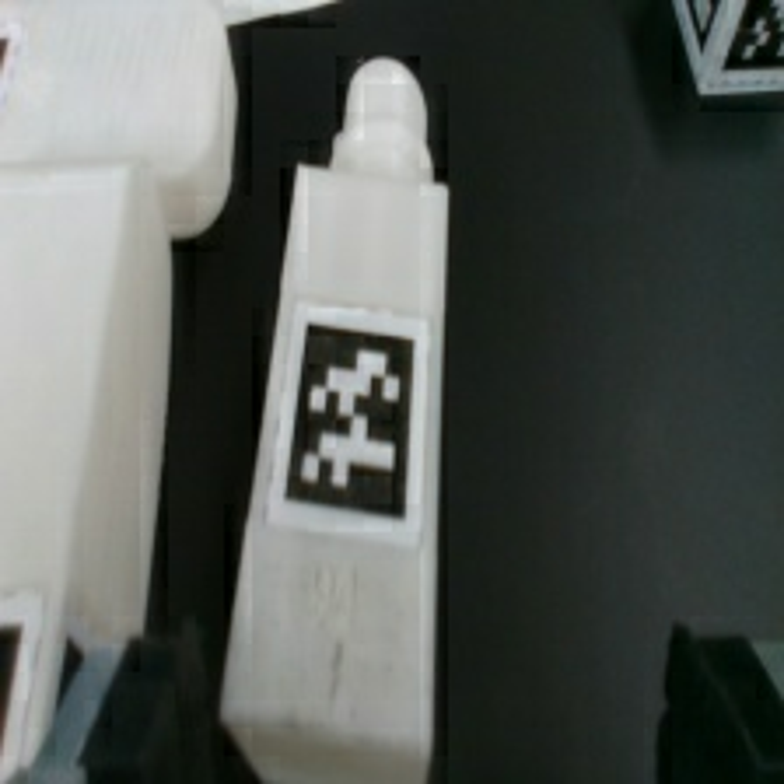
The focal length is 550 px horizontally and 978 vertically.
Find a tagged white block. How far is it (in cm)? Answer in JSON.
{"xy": [330, 666], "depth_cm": 8.0}
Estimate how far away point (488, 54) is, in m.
0.163
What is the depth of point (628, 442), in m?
0.126
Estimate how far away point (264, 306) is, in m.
0.136
